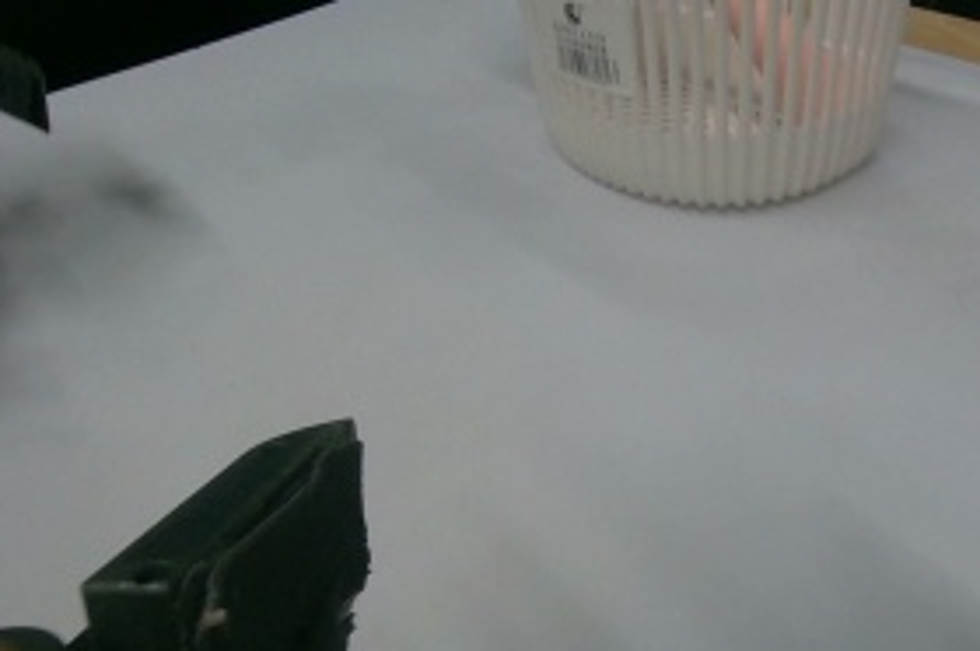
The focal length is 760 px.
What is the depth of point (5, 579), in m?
0.20
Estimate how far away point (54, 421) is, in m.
0.25
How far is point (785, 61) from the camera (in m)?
0.25
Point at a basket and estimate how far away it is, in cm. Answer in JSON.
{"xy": [719, 89], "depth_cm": 24.9}
